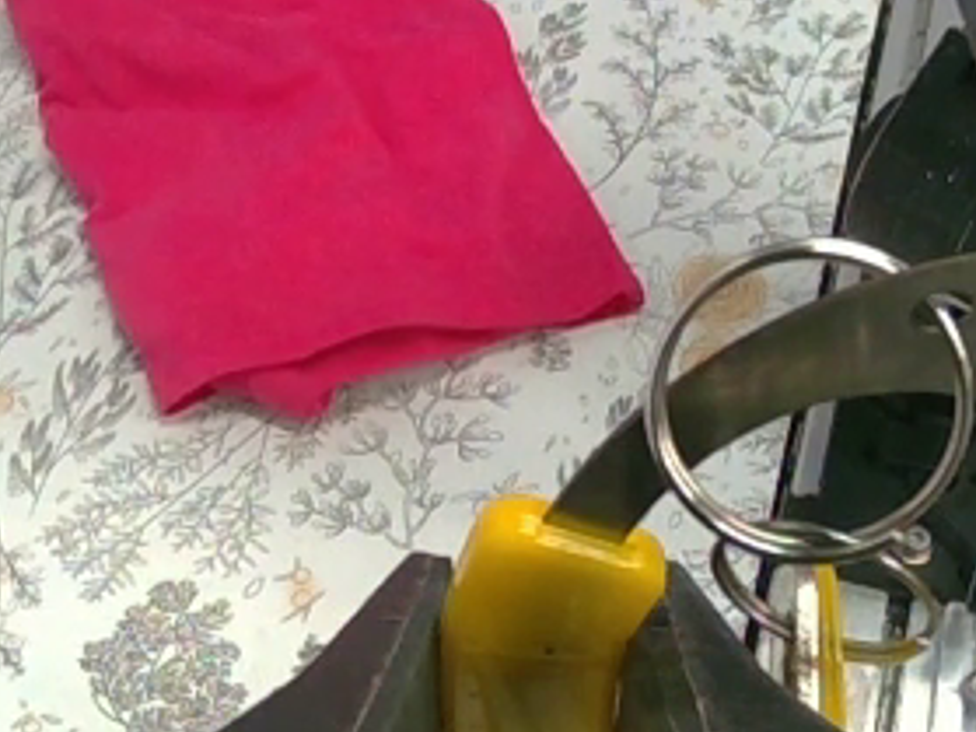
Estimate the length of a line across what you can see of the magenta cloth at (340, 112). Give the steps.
True size: about 20.1 cm
Edge pixels: (81, 198), (513, 56)
Size in pixels = sqrt((513 - 81)^2 + (198 - 56)^2) = 455 px
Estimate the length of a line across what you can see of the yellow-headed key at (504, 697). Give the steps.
True size: about 1.6 cm
Edge pixels: (444, 689), (614, 713)
Size in pixels = sqrt((614 - 444)^2 + (713 - 689)^2) = 172 px
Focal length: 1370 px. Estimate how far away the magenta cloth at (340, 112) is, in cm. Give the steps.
Distance = focal length * true size / size in pixels = 1370 * 20.1 / 455 = 60.5 cm
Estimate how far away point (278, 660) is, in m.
0.459
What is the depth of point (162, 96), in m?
0.592
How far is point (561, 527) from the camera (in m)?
0.111
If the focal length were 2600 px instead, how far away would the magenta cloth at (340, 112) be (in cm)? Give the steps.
Distance = focal length * true size / size in pixels = 2600 * 20.1 / 455 = 114.9 cm
